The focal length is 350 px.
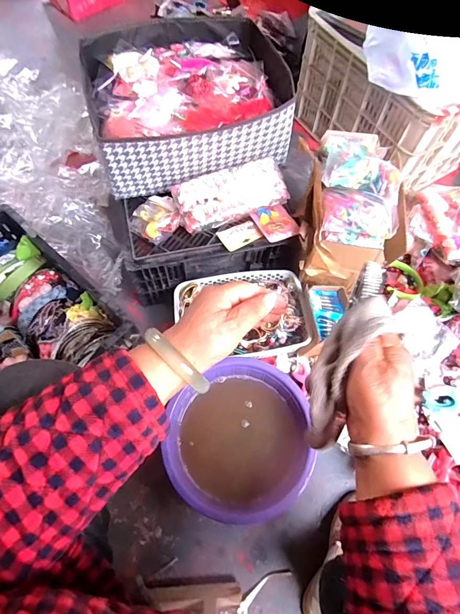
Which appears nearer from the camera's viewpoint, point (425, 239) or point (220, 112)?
point (220, 112)

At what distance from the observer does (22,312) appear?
694mm

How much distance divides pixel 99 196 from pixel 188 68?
42.9 cm

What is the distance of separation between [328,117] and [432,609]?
118.9 centimetres

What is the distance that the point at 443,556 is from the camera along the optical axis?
9.14 inches

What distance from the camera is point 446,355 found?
0.823 m

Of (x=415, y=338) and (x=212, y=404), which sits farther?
(x=212, y=404)

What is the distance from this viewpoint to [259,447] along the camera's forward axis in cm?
103.4

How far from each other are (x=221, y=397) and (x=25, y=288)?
0.594m

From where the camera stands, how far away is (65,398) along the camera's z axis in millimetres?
275

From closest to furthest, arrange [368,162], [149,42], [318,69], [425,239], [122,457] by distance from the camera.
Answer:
1. [122,457]
2. [368,162]
3. [149,42]
4. [425,239]
5. [318,69]

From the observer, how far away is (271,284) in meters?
0.857

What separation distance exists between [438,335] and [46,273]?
2.943 ft

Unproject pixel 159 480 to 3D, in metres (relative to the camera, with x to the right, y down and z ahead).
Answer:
(-0.149, 0.367, 0.745)

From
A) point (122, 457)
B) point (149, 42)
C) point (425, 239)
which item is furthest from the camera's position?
point (425, 239)

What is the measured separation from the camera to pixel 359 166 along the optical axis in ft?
2.190

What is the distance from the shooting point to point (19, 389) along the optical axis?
1.125 feet

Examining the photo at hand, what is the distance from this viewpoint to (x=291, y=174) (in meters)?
1.123

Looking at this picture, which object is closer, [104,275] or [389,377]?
[389,377]

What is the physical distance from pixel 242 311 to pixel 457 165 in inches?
46.22

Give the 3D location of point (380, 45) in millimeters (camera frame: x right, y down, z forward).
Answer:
(334, -579, 780)

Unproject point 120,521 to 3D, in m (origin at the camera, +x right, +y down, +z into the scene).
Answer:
(-0.217, 0.427, 0.699)

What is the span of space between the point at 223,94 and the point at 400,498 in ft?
2.433
